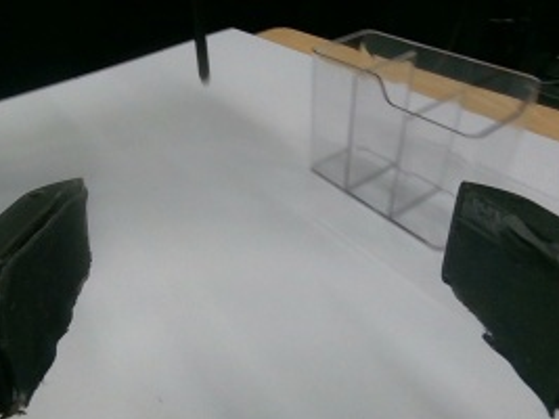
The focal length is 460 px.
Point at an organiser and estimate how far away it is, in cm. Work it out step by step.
Location: (423, 84)
Edge pixels: (312, 112), (507, 169)
Apparent size = √((507 − 312)² + (169 − 112)²) = 203 px
Physical size ≈ 13.1 cm
Depth = focal length × physical size ÷ apparent size = 460 × 13.1 ÷ 203 = 29.7 cm
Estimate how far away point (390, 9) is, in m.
1.502
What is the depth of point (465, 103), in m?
0.289
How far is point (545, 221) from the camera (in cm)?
7.3
